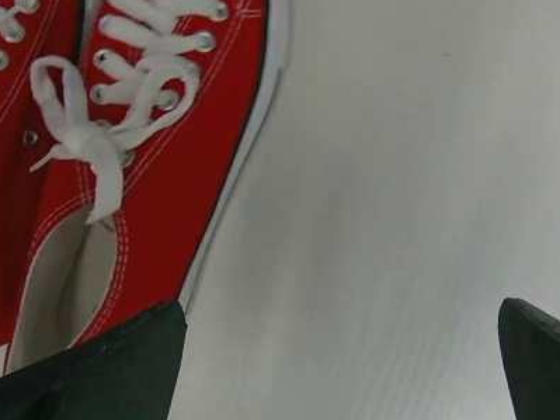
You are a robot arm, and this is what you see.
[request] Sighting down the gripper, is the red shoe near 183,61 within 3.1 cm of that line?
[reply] no
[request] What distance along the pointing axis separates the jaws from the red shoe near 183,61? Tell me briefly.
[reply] Around 12.9 cm forward.
